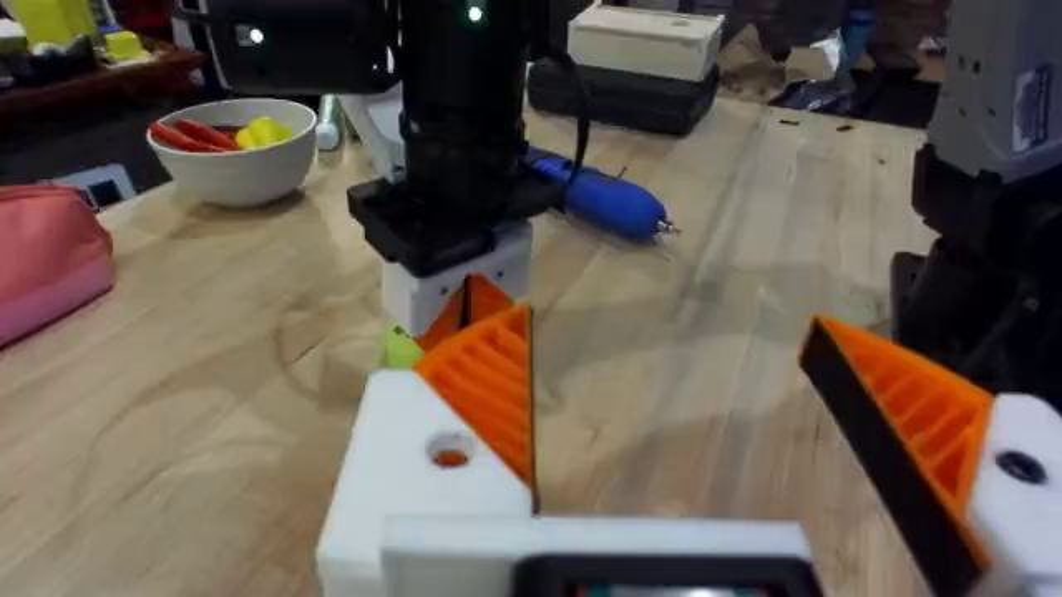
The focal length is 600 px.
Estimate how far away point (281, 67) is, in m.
0.250
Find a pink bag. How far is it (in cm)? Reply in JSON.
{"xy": [57, 251], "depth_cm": 44.4}
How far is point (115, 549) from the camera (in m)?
0.304
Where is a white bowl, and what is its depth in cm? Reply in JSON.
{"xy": [238, 179], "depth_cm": 54.8}
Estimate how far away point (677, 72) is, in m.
0.783
